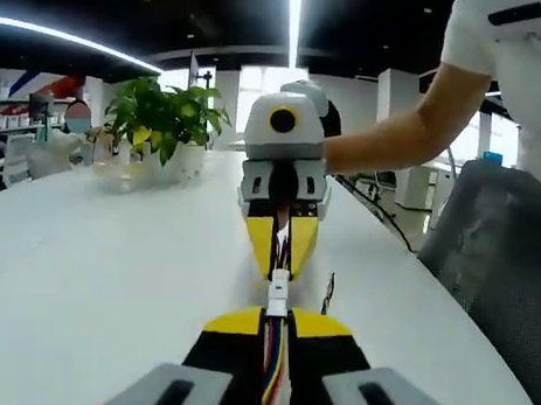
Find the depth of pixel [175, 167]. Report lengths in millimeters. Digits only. 648
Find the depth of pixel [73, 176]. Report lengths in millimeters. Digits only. 731
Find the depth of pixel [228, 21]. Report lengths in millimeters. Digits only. 3180
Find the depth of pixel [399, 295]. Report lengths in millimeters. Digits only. 231
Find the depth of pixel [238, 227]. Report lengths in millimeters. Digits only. 410
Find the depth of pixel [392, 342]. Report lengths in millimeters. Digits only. 167
